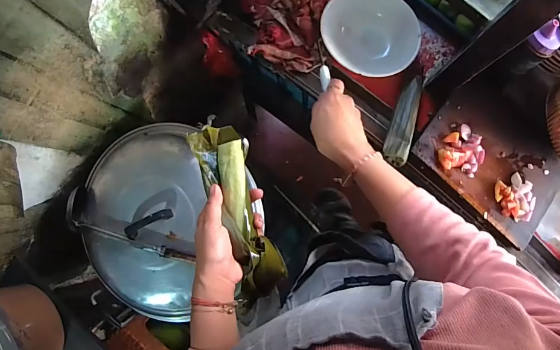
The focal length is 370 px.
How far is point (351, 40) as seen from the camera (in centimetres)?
55.1

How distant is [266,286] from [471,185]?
33.9 centimetres

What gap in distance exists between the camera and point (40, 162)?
552 mm

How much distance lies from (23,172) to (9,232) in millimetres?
168

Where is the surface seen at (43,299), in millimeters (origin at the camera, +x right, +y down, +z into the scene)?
(-453, 229, 571)

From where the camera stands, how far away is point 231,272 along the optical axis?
42.4 cm

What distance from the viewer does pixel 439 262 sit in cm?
35.2

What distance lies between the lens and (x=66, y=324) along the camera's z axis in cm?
59.6

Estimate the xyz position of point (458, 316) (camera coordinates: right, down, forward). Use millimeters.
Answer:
(121, 96, 218)

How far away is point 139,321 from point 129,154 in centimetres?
62.7

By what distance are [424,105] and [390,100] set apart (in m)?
0.060

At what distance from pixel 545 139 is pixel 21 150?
0.863 metres

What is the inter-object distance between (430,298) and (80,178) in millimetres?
697

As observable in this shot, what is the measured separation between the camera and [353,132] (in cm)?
45.7

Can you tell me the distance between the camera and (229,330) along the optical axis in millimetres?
404

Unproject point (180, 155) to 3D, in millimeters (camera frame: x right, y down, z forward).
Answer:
(-177, -35, 641)

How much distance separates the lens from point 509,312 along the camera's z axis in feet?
0.650

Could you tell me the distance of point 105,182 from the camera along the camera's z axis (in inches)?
25.45
